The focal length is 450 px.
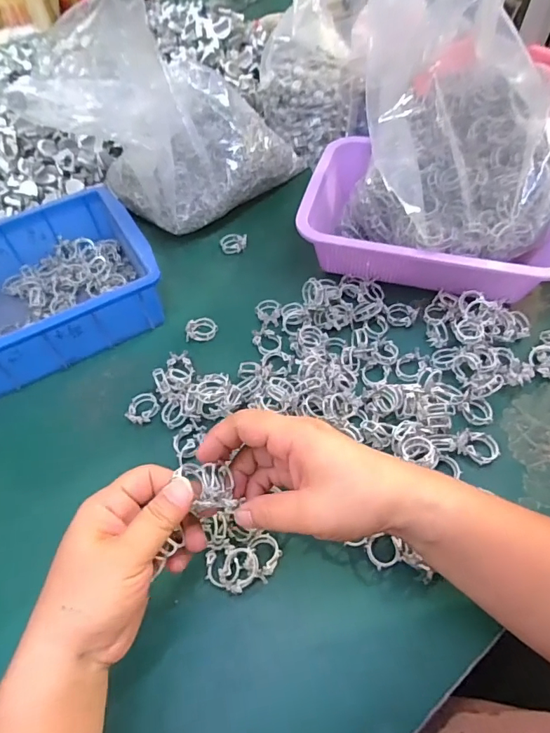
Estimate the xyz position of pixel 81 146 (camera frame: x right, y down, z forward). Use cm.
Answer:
(-25.2, -28.7, 58.1)

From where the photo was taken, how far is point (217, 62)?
65.9 cm

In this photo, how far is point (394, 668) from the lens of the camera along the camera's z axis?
29.7 centimetres

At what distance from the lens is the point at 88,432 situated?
16.36 inches

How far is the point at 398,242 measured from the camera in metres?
0.453

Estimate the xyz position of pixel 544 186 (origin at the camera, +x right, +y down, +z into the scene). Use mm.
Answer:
(243, -163, 403)

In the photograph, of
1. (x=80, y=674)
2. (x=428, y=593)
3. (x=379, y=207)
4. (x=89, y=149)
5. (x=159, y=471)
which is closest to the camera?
(x=80, y=674)

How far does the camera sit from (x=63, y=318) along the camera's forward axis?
410 mm

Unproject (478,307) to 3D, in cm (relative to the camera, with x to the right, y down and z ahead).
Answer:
(19.4, -5.6, 42.7)

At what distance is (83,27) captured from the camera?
0.467 metres

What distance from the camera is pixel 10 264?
0.505m

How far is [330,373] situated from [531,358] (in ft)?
0.650

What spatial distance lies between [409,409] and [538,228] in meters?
0.213

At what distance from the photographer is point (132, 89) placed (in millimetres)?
492

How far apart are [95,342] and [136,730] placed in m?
0.320

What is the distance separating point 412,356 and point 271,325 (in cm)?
14.3

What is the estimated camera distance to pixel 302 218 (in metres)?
0.453

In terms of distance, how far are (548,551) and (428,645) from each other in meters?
0.113

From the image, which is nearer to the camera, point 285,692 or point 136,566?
point 136,566

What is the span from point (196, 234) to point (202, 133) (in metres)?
0.115

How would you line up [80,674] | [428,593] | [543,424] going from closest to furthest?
[80,674]
[428,593]
[543,424]

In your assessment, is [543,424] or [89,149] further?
[89,149]

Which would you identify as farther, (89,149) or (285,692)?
(89,149)
